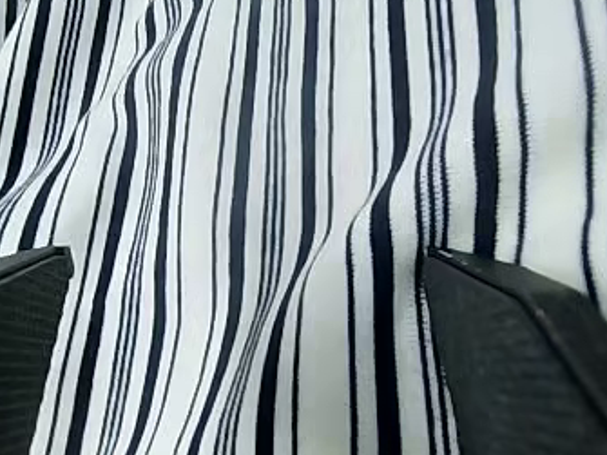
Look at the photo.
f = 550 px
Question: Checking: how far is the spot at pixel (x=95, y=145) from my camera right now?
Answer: ~15.4 cm.

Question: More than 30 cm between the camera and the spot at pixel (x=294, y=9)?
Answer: Nope.

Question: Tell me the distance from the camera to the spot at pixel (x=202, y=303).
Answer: ~12.4 cm.

